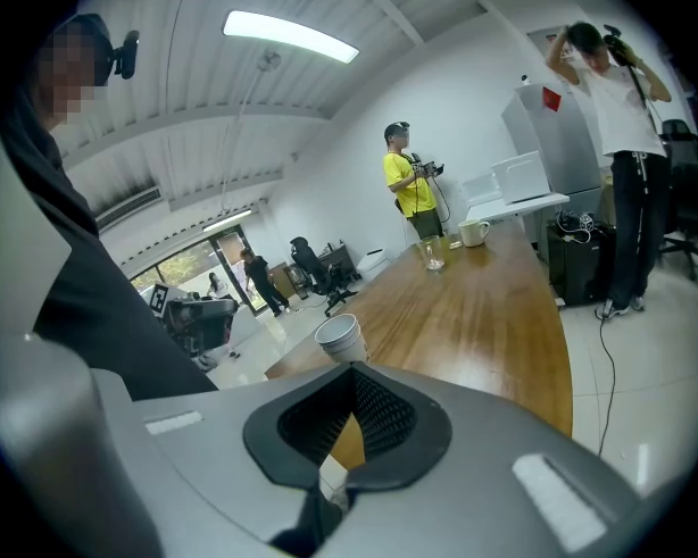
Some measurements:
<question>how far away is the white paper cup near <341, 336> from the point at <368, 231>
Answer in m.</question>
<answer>2.71 m</answer>
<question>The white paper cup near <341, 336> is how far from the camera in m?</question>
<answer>0.24 m</answer>
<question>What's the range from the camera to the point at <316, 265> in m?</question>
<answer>2.17 m</answer>
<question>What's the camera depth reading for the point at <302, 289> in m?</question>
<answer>4.40 m</answer>
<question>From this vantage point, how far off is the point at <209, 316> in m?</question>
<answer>0.25 m</answer>
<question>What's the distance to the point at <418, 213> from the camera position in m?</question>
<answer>1.43 m</answer>
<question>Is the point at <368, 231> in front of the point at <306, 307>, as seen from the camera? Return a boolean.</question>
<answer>true</answer>
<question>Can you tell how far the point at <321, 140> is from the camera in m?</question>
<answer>2.40 m</answer>
